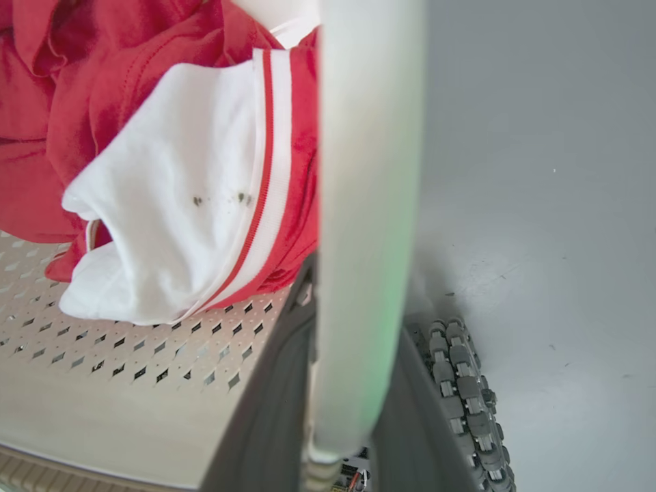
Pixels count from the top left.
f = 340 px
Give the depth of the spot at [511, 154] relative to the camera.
36.1 cm
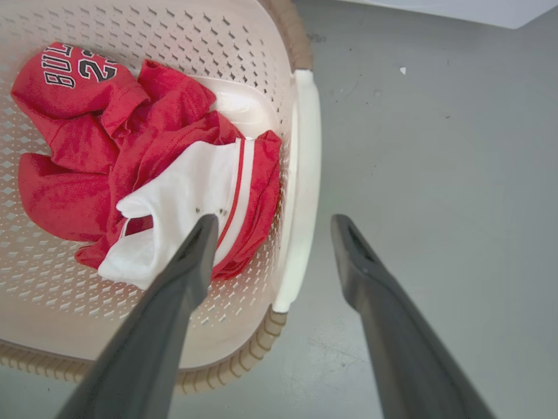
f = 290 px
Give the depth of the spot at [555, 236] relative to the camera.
28.6 cm
